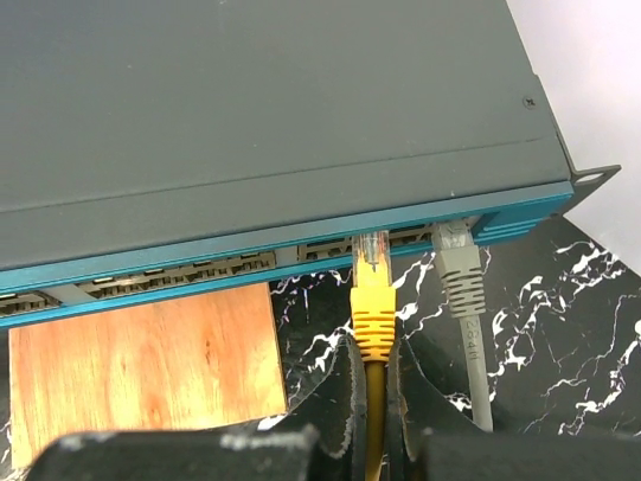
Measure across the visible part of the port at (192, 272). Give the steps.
Physical size: about 5.8 cm
Edge pixels: (85, 291), (273, 259)
Size in the image = sqrt((273 - 85)^2 + (291 - 259)^2) = 191 px
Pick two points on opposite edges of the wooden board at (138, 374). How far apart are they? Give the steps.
Physical size: about 22.2 cm
Edge pixels: (11, 398), (277, 350)
Size in the image = sqrt((277 - 11)^2 + (398 - 350)^2) = 270 px
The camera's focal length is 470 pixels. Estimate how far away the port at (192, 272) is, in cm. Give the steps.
Distance = focal length * physical size / size in the image = 470 * 5.8 / 191 = 14.3 cm
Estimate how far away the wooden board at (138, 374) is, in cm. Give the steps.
Distance = focal length * physical size / size in the image = 470 * 22.2 / 270 = 38.6 cm
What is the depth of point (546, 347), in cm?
44.6
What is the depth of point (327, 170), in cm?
13.6
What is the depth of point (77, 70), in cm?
13.1
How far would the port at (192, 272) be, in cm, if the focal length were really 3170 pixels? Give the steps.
Distance = focal length * physical size / size in the image = 3170 * 5.8 / 191 = 96.3 cm
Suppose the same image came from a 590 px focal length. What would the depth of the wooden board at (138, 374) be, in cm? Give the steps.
Distance = focal length * physical size / size in the image = 590 * 22.2 / 270 = 48.5 cm
